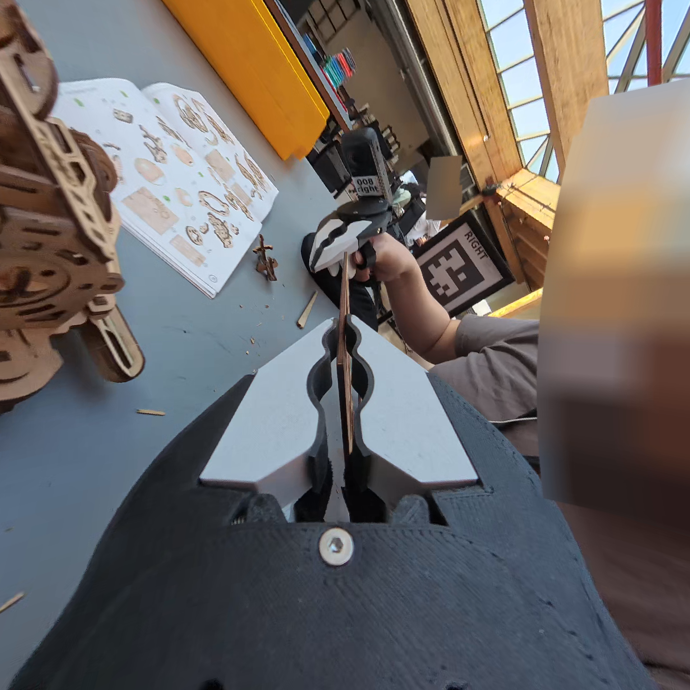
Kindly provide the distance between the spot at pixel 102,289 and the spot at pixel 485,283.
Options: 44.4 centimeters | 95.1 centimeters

95.1 centimeters

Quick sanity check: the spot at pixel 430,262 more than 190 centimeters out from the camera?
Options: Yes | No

No

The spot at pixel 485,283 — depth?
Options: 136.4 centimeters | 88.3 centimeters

88.3 centimeters

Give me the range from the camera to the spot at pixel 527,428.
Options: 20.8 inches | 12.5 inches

12.5 inches

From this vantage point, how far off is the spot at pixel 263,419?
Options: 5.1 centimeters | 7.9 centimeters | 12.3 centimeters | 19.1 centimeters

7.9 centimeters

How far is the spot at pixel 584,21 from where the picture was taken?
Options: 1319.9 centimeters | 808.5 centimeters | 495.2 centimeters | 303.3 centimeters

303.3 centimeters

